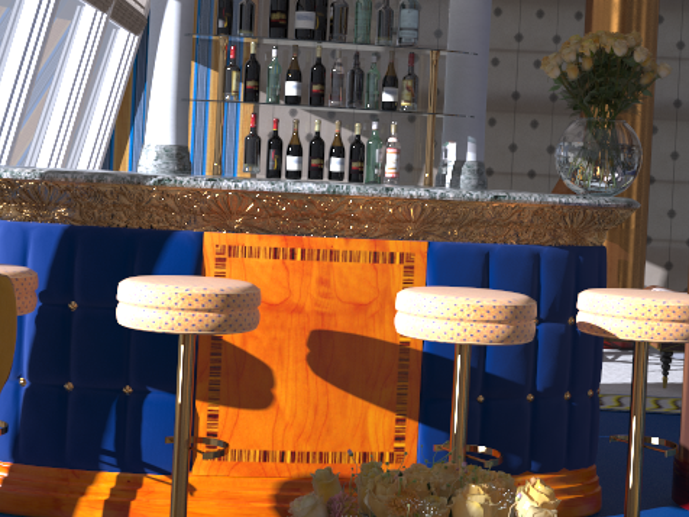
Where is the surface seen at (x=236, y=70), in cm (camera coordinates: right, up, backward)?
(-43, 75, -506)

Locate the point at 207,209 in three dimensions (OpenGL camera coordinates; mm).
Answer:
(-413, 149, -3864)

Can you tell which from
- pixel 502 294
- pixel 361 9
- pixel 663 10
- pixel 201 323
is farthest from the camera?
pixel 663 10

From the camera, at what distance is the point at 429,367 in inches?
159

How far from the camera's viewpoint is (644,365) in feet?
12.7

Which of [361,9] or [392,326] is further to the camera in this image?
[361,9]

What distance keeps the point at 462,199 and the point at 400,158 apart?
1420 mm

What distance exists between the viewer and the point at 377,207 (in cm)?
392

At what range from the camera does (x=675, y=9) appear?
10.5 meters

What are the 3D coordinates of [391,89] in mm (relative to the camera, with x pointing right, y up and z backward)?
(190, 686, -5174)

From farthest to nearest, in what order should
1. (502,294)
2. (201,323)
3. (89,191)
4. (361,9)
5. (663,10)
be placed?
(663,10)
(361,9)
(89,191)
(502,294)
(201,323)

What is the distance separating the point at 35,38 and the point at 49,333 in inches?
155

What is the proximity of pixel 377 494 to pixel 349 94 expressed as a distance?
14.6ft

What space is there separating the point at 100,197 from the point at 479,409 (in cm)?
136

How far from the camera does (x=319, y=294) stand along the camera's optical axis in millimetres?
3959

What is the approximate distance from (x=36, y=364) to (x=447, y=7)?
7.92ft

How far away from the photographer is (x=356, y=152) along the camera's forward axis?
204 inches

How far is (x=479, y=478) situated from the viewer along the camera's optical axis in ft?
6.05

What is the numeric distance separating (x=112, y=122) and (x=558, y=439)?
271 inches

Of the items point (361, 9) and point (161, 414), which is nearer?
point (161, 414)

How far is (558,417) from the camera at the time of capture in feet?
13.9

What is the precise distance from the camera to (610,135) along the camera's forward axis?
4.22m

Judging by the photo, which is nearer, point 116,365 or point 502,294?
point 502,294
